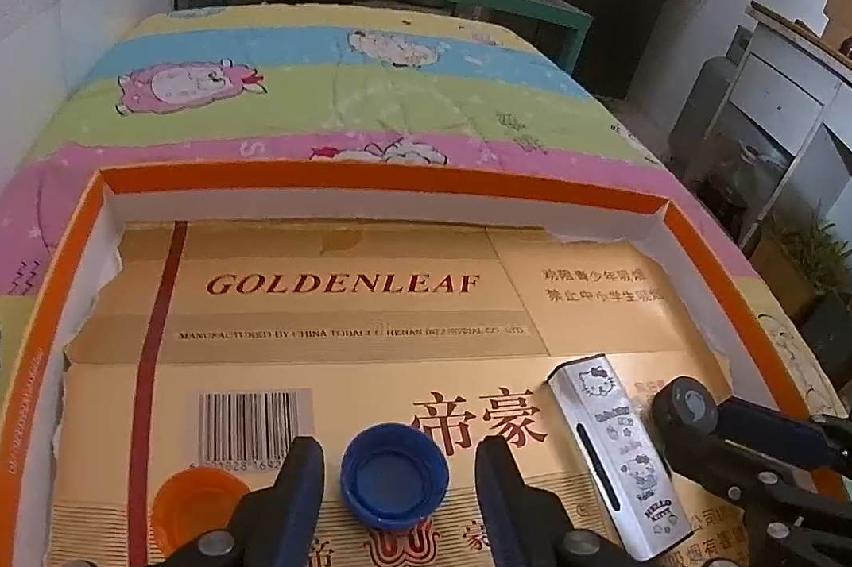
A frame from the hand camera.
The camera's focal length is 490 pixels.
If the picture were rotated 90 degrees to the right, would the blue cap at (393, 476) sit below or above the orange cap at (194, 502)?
below
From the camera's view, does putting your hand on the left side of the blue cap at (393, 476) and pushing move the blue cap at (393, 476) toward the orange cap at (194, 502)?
no
